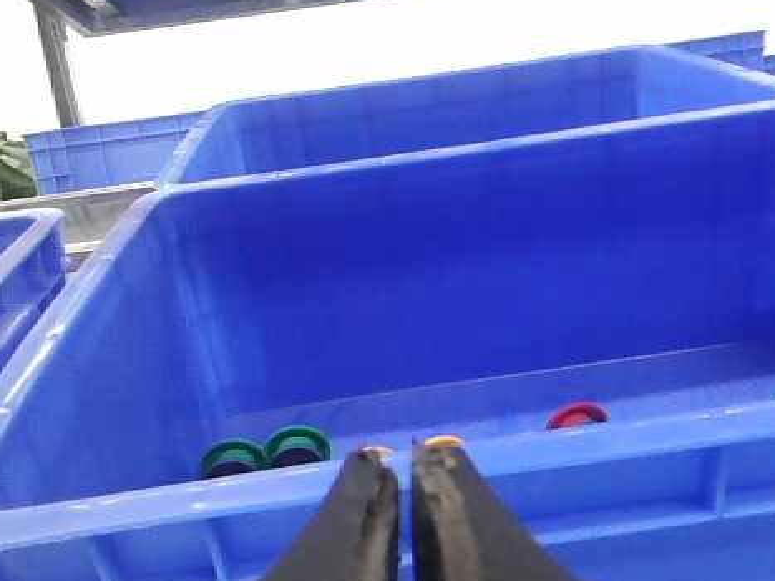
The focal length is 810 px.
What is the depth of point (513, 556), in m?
0.09
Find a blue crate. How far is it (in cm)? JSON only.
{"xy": [337, 125], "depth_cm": 80.2}
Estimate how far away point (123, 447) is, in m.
0.35
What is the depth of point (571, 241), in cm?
51.6
